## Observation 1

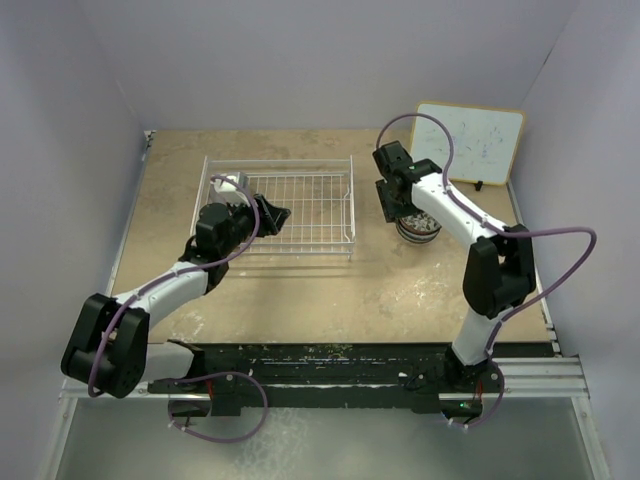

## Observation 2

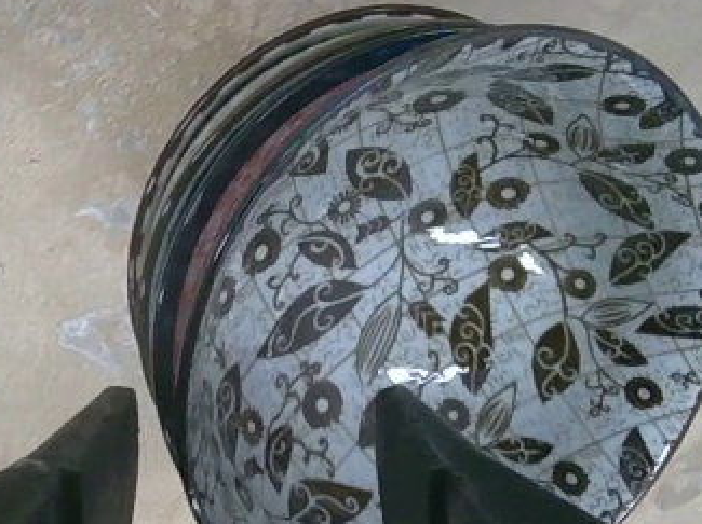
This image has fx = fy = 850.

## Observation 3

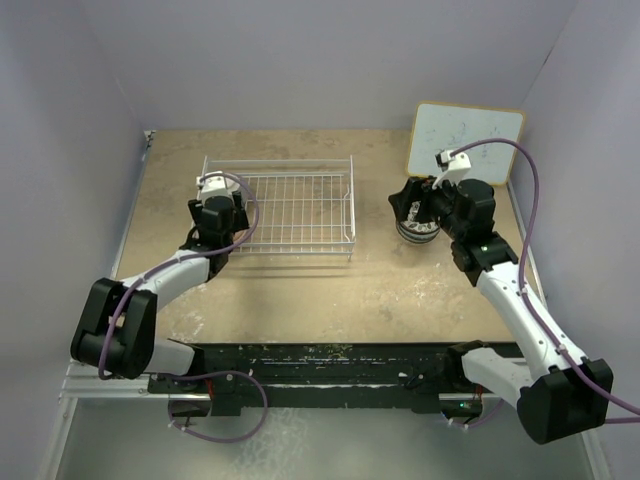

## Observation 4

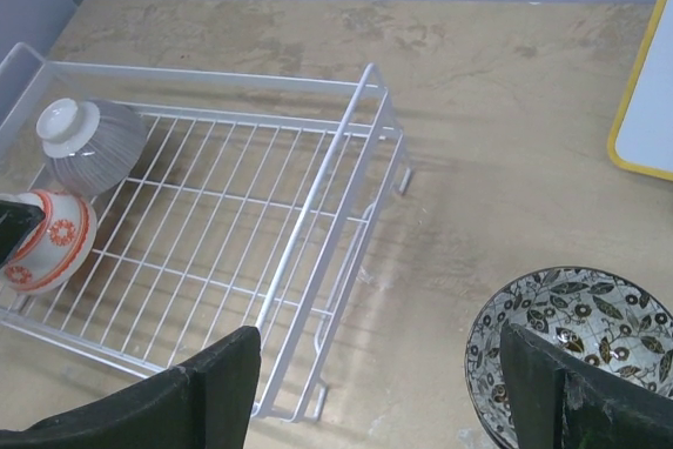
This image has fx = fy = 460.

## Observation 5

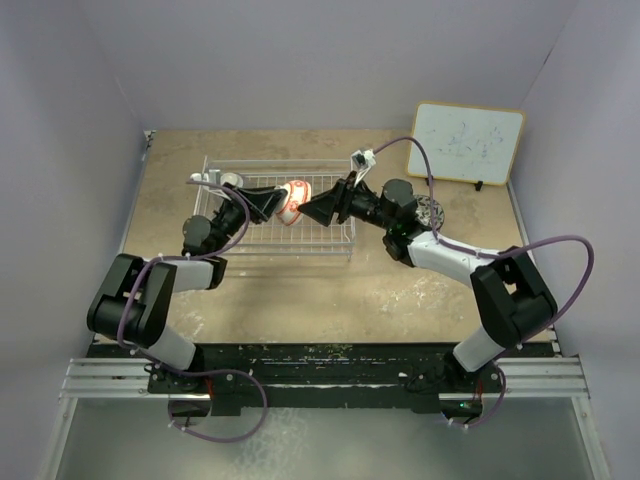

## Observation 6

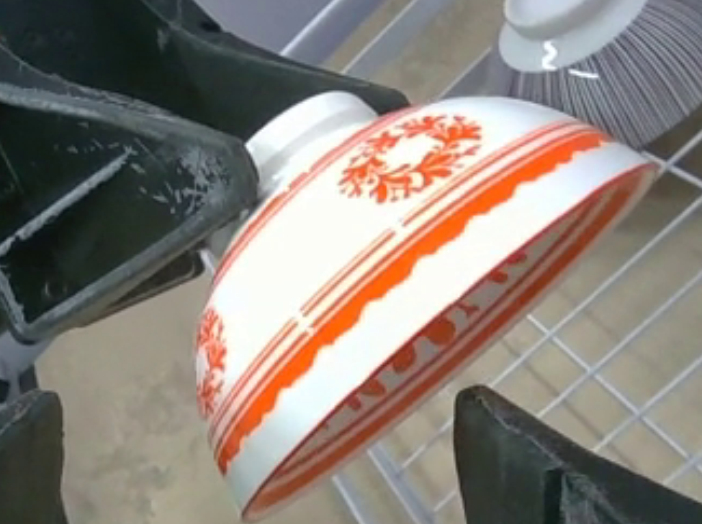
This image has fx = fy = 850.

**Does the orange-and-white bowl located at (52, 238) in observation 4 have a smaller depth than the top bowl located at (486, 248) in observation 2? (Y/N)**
N

